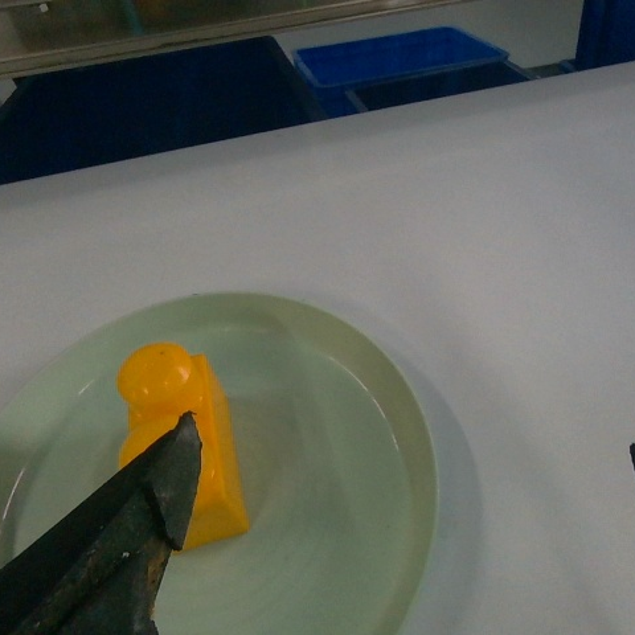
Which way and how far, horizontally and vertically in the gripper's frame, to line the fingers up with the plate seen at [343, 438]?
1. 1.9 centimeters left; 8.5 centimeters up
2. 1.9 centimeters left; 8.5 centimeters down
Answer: 2
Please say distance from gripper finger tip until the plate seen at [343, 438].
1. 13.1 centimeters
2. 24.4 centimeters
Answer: 1
